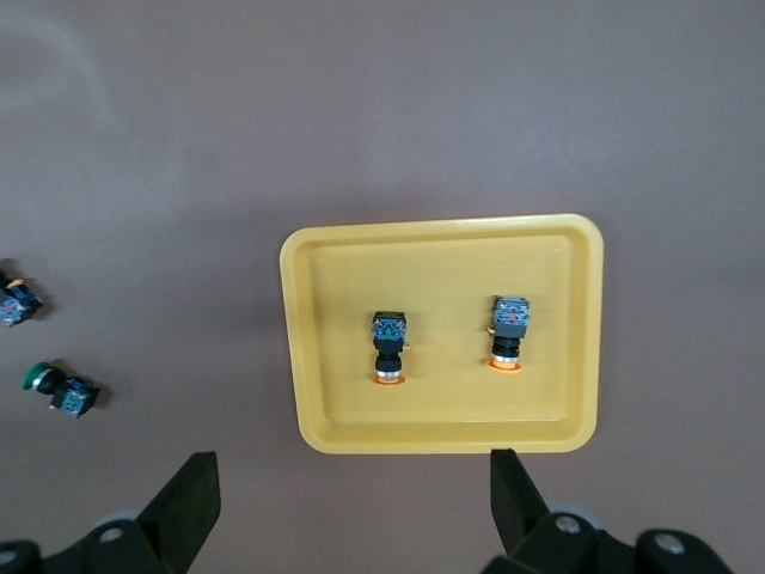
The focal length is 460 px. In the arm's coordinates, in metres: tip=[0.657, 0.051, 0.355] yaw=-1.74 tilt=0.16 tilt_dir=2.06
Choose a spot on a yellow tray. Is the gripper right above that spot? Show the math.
Yellow tray: at (439, 272)
Where the gripper would land: (413, 273)
Gap right in the image ≈ 0.028 m
Gap up in the image ≈ 0.003 m
Image right, in the arm's axes = (cos(yaw), sin(yaw)) = (cos(-1.74), sin(-1.74)) = (-0.168, -0.986)
Image up, in the arm's axes = (-sin(yaw), cos(yaw)) = (0.986, -0.168)
Move = gap right × image right + gap up × image up = 0.028 × (-0.168, -0.986) + 0.003 × (0.986, -0.168) = (-0.002, -0.028) m
Goal = tip + move = (0.657, 0.051) + (-0.002, -0.028) = (0.655, 0.023) m
Length of the move = √((-0.002)² + (-0.028)²) = 0.028 m
Lined up (within 0.02 m)? 0.028 ≥ 0.02, so no
